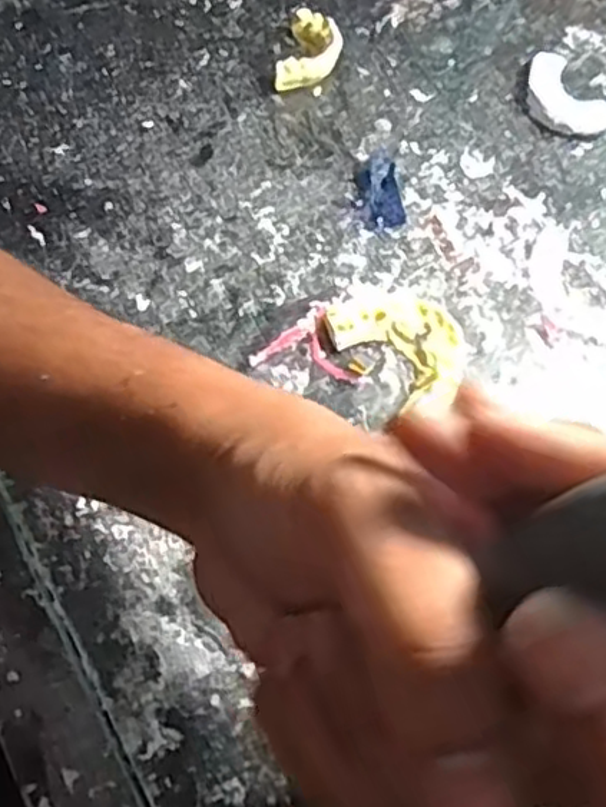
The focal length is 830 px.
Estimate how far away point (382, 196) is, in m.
0.39
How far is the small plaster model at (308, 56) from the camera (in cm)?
43.1
